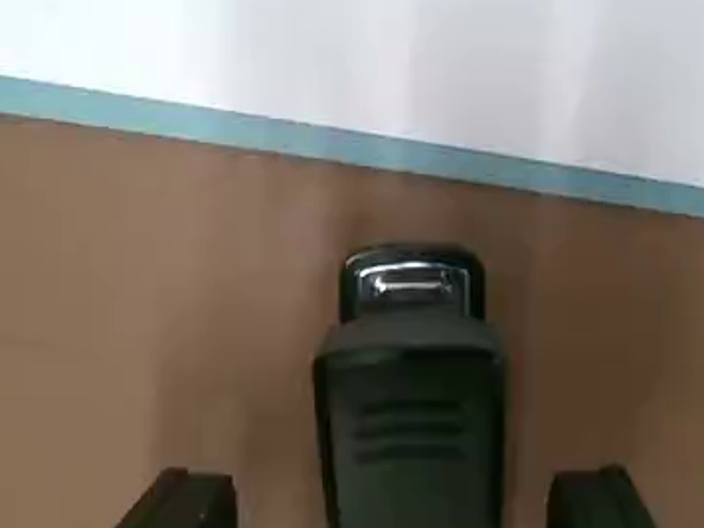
Need to know how much deeper pixel (653, 38) is than the stapler located at (406, 495). Pixel (653, 38) is farther by 5.1 centimeters.
Estimate the distance from the camera to pixel (50, 418). About 22.3 centimeters.
How far from the camera would you say pixel (689, 18) is? About 19.4 centimeters from the camera.
So how far is pixel (50, 418) from the stapler located at (406, 495)? Estimated: 12.1 centimeters.
